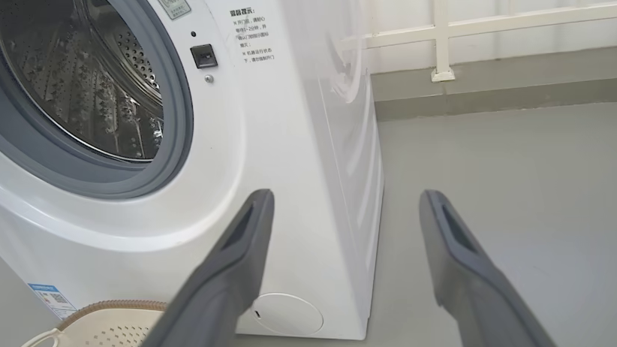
1. The white railing at 531,19 is how far from the camera, in centimeters?
91.0
2. Let me know the depth of the surface at 323,206. (Unit: centimeters)
40.0
3. Order the surface at 543,40 and the surface at 397,246 by distance to the camera: which is closest?
surface at 397,246
4. Guess how far the surface at 25,159 is from the lens. (Unit: centimeters)
50.8
